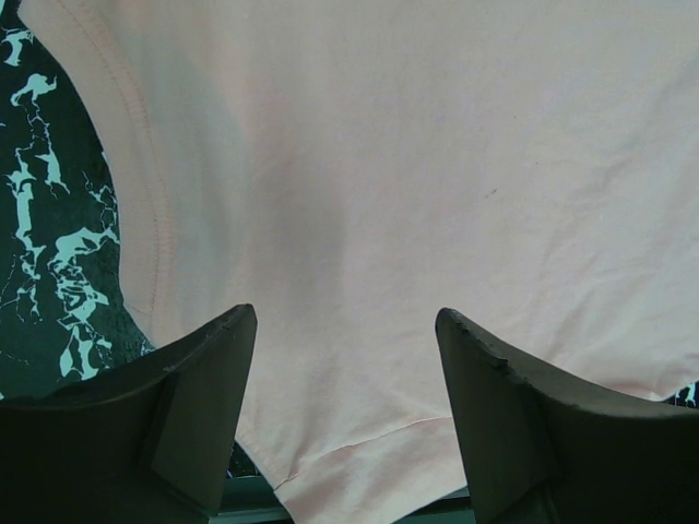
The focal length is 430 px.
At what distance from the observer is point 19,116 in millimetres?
205

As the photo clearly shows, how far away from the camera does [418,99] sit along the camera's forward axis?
0.241 meters

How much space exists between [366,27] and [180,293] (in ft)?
0.578

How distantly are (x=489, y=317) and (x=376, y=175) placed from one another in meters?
0.120

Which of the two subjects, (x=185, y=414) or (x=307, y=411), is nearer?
(x=185, y=414)

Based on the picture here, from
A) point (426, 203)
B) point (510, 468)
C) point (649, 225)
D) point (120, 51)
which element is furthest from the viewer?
point (649, 225)

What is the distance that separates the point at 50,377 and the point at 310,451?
15.7 cm

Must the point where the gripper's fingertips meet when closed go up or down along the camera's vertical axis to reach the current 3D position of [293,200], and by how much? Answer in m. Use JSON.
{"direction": "up", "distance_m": 0.056}

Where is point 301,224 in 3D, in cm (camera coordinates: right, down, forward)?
(-2.8, -2.4, 24.3)

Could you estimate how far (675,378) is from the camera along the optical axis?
0.321 metres

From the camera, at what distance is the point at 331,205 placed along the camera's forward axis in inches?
9.59

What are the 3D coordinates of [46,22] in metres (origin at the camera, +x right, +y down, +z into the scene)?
(-0.143, -0.115, 0.198)

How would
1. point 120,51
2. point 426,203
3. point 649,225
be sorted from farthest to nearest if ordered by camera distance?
1. point 649,225
2. point 426,203
3. point 120,51

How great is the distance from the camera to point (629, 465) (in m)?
0.052

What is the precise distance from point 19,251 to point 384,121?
206 millimetres

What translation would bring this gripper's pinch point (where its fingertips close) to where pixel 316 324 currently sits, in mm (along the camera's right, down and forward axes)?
(-19, 16, 108)

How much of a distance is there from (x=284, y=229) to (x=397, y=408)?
0.138 metres

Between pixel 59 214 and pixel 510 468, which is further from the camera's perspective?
pixel 59 214

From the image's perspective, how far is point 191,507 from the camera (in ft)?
0.311

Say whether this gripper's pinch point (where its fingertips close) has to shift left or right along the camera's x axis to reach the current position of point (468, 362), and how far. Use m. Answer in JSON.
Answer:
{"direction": "right", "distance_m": 0.034}

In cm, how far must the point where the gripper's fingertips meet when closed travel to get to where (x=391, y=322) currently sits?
12.1

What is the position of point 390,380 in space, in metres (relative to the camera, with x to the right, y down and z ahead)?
(0.025, 0.074, 0.274)

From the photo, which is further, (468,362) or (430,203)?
(430,203)

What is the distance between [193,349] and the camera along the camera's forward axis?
0.335 feet

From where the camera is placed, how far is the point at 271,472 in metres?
0.267

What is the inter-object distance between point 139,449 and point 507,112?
25.4 cm

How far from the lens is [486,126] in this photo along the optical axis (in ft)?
0.825
